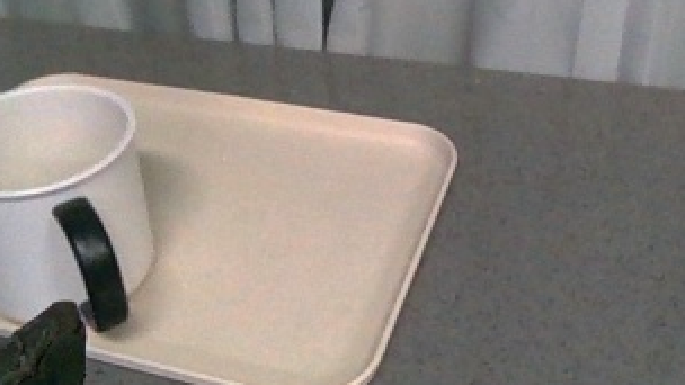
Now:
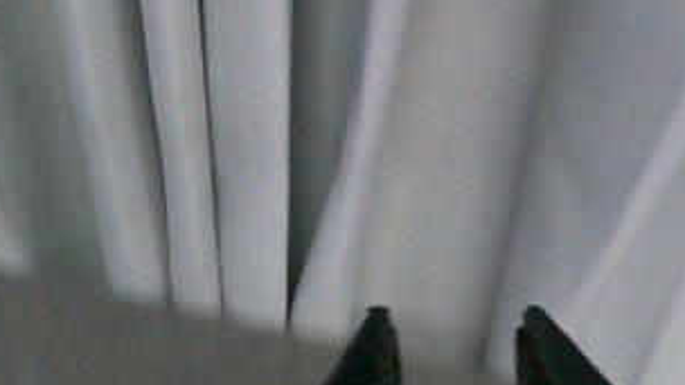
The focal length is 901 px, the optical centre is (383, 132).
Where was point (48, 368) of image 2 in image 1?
[155, 73]
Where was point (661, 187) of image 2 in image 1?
out of view
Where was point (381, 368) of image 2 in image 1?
on the gripper
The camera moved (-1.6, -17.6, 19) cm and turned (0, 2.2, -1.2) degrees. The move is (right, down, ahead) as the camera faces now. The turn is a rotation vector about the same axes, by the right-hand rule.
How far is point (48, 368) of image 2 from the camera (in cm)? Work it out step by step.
Match in image 1: (155, 73)
Lens distortion: small
Corrected for the turn = (155, 73) rotated by (0, -2.2, 1.2) degrees = (119, 67)
Disparity in y = 67 - 368 = -301 px
Pixels from centre = 67 - 132 = -65 px
Depth = (focal length · move down - pixels from centre · move ahead) / disparity = (901 · (-17.6) - (-65) · 19) / (-301) = (-15857.6 - (-1235)) / (-301) = -14622.6 / (-301) = 48.6 cm
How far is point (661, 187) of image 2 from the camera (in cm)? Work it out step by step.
Match in image 1: out of view, so can't triangulate
Depth ≈ 36.5 cm
